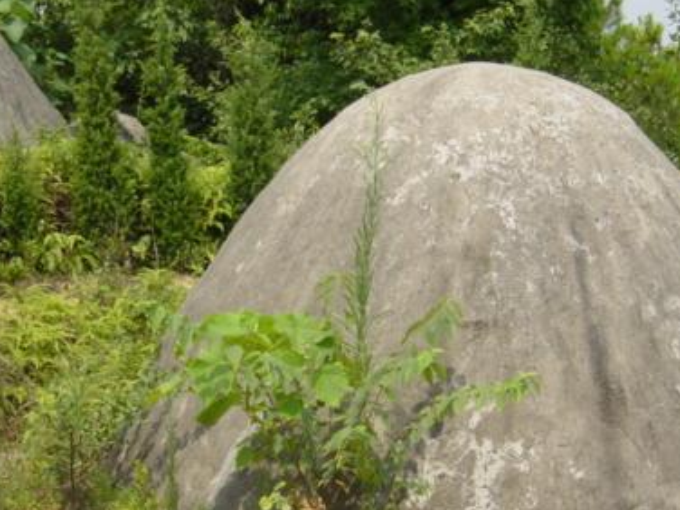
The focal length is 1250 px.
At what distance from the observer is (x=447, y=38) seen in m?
15.5

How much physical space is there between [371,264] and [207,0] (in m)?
15.1

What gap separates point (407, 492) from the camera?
4594 millimetres

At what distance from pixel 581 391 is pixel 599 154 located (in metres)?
1.15

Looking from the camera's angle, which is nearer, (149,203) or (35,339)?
(35,339)

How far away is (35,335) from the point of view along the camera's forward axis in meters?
8.93

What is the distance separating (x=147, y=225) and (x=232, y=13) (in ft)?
29.4

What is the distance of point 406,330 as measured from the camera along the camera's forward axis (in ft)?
16.3

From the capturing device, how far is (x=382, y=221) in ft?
17.4

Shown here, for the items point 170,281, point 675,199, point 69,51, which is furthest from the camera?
point 69,51

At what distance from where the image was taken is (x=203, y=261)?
1148 centimetres

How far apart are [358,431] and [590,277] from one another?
1.32 meters

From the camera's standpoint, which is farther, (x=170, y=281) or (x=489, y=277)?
(x=170, y=281)

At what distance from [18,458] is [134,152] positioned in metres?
5.93

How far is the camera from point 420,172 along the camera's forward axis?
5365 mm

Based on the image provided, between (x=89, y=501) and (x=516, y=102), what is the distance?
2.61 meters

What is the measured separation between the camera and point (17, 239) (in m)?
11.1

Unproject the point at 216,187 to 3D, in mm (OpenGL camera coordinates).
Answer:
(-1173, 640, -11833)

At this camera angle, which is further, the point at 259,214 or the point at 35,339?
the point at 35,339

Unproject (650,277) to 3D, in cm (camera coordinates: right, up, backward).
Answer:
(127, -9, -512)

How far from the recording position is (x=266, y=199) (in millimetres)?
6080

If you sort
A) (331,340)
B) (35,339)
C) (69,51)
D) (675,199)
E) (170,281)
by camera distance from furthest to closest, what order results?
(69,51) > (170,281) > (35,339) > (675,199) > (331,340)

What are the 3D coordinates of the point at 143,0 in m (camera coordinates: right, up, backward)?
(-3.04, 3.93, -19.49)
